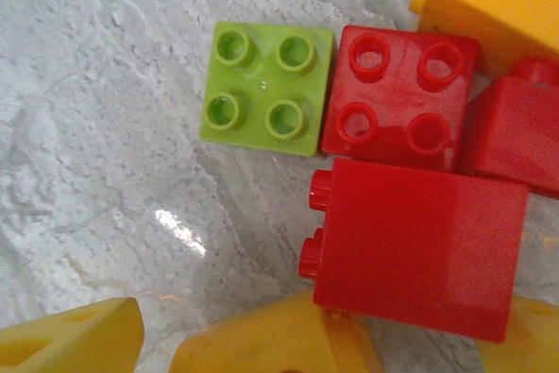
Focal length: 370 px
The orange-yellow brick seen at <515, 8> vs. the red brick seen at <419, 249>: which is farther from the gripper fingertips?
the orange-yellow brick
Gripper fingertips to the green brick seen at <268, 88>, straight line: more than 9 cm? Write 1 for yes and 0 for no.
0
